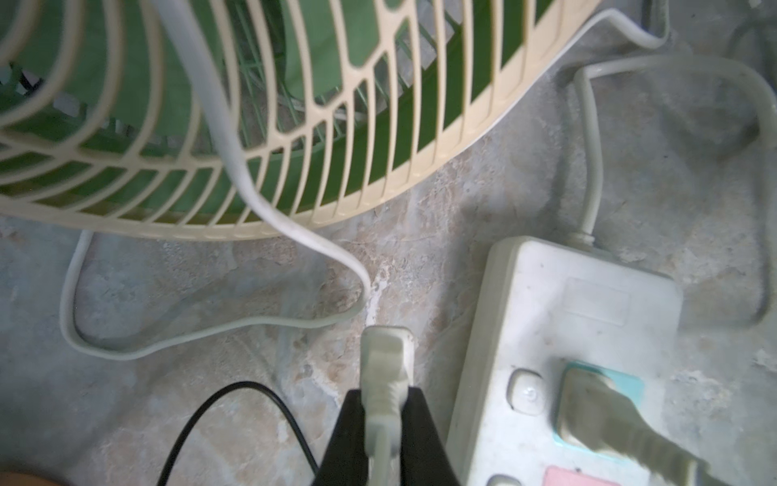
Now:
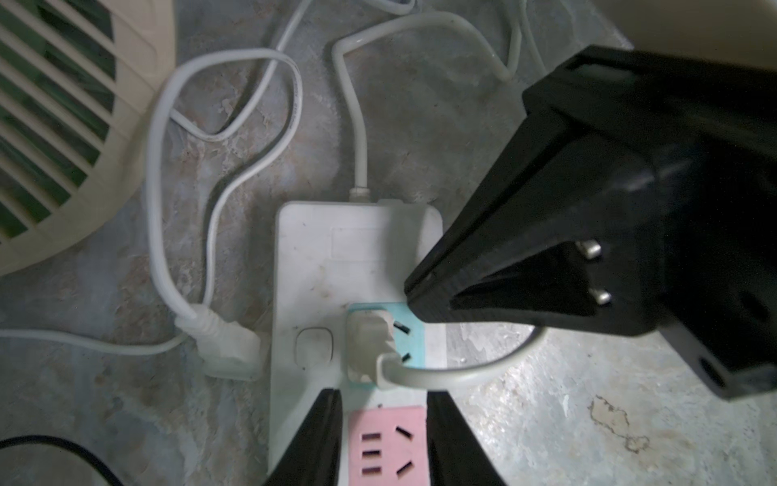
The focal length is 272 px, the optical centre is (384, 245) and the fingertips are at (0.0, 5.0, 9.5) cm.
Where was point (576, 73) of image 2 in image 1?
out of view
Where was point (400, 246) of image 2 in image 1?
[636, 315]
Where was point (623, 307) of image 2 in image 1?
out of view
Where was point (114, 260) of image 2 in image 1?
[327, 239]
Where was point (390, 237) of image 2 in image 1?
[626, 302]
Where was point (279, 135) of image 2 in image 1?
[497, 155]
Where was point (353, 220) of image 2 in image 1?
[591, 274]
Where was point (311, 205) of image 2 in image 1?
[551, 247]
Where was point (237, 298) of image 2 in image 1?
[425, 306]
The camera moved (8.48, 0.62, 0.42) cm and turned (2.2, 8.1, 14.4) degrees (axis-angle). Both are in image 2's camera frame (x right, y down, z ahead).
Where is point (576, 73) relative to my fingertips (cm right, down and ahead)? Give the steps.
In image 1: out of view, so can't triangulate
Depth by eye ~ 9.1 cm
Right of the camera ~ 6.4 cm
Down from the camera ~ -5.4 cm
Offset = (right, down, depth) - fingertips = (6.4, -5.4, 9.1) - (0.0, 5.0, 9.5) = (6.4, -10.4, -0.4) cm
Between the fingers? no
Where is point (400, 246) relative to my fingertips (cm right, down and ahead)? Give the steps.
In image 1: (636, 315)
Lens distortion: small
With the camera's turn undone = (636, 315) rotated by (-2.2, -8.1, -14.4) degrees = (583, 264)
Disparity in x = 583 - 400 = 183 px
Pixels from centre = 583 - 384 = 199 px
Depth = (focal length * move right - pixels from centre * move ahead) / disparity = (272 * 8.48 - 199 * 0.42) / 183 = (2306.56 - 83.58) / 183 = 2222.98 / 183 = 12.1 cm
Right of the camera = (x - centre x) * depth / focal length = (400 - 384) * 12.1 / 272 = 0.7 cm
Down from the camera = (y - centre y) * depth / focal length = (246 - 245) * 12.1 / 272 = 0.0 cm
Offset = (right, down, depth) - fingertips = (0.7, 0.0, 12.1) - (0.0, 5.0, 9.5) = (0.7, -5.0, 2.6) cm
Between the fingers? no
